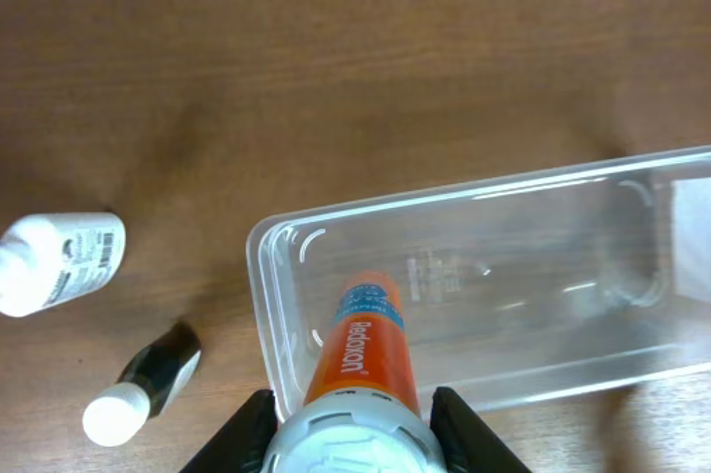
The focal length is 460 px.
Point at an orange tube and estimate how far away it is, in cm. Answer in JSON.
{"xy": [365, 356], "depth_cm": 10.7}
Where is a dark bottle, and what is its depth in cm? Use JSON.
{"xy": [157, 371], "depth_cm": 29.0}
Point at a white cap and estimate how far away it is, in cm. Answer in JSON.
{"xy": [116, 412], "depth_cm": 25.0}
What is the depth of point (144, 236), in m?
0.351
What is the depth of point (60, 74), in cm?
33.9
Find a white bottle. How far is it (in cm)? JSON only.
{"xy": [52, 263], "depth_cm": 25.9}
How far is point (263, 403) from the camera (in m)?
0.085
